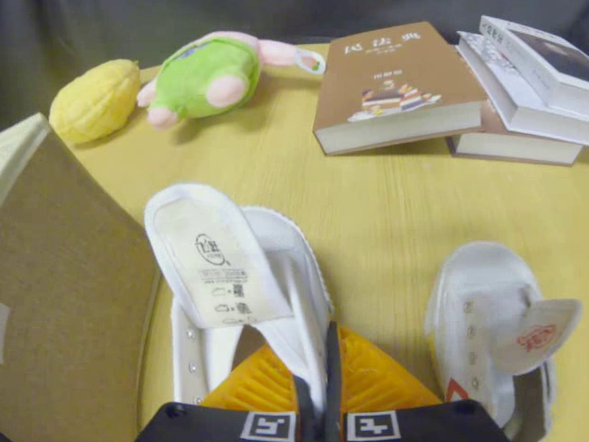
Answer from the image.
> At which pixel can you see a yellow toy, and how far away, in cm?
x=95, y=100, 34.3 centimeters
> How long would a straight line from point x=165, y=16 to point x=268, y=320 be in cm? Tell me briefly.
Roughly 82.4 centimeters in a straight line.
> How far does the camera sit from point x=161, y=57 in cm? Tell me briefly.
Close to 66.5 centimeters.
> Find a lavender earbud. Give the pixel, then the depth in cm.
I can't find the lavender earbud in this picture.
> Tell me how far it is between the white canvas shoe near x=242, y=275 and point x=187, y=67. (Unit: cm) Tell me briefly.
Close to 30.8 centimeters.
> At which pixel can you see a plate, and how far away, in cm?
I can't find the plate in this picture.
